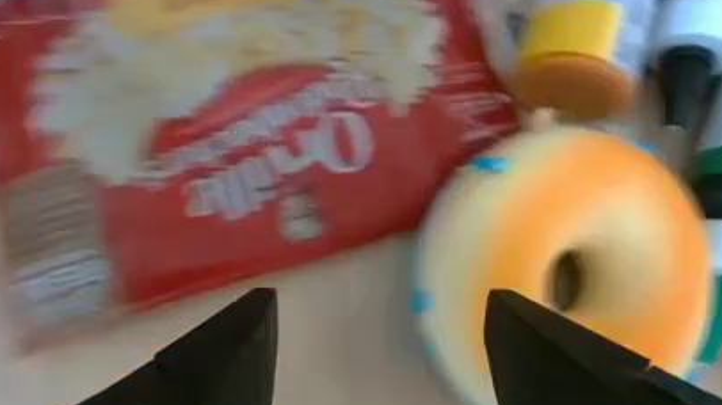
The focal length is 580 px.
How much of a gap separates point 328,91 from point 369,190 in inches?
1.27

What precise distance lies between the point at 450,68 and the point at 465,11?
0.075ft

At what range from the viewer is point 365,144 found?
0.561ft

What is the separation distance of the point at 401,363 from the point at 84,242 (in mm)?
97

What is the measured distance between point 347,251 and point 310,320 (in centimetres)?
2.3

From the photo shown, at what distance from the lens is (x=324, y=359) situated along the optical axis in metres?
0.165

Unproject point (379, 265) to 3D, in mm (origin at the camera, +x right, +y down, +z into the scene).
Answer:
(5, 19, 174)

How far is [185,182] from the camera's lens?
0.524 ft

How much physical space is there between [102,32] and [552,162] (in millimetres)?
132

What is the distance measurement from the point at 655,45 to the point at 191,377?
185 millimetres

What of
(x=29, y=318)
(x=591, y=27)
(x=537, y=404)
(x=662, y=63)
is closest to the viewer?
(x=537, y=404)

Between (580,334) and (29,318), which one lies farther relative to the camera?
(29,318)

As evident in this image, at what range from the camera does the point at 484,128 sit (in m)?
0.180

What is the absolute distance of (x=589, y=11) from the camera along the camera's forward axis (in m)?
0.177

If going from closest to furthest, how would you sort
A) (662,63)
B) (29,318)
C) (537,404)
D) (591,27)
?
(537,404) → (29,318) → (591,27) → (662,63)

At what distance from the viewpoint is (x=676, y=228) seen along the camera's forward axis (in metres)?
0.161

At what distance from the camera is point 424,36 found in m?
0.184

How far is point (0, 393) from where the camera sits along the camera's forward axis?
147 millimetres

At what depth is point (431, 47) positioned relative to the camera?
0.602 feet

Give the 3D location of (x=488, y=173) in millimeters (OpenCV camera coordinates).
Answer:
(33, -8, 155)

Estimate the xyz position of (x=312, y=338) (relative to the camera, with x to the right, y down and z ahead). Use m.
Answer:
(-0.014, 0.040, 0.166)

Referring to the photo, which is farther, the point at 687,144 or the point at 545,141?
the point at 687,144
